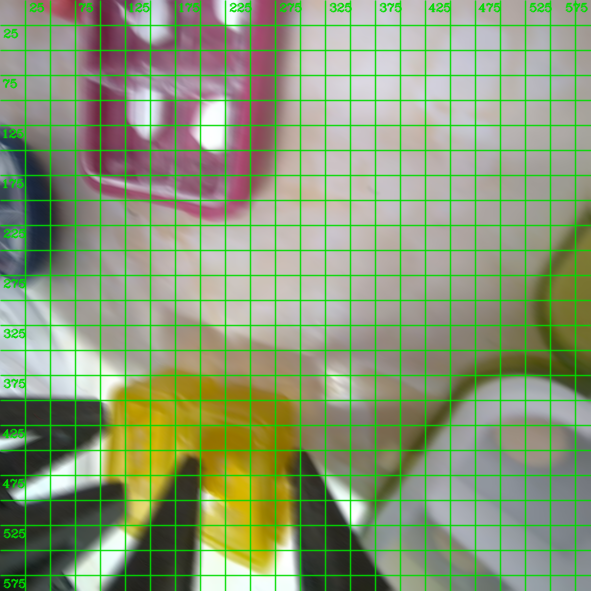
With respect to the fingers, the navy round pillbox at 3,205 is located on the left.
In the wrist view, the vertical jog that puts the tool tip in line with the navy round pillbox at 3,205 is 5.1 centimetres up.
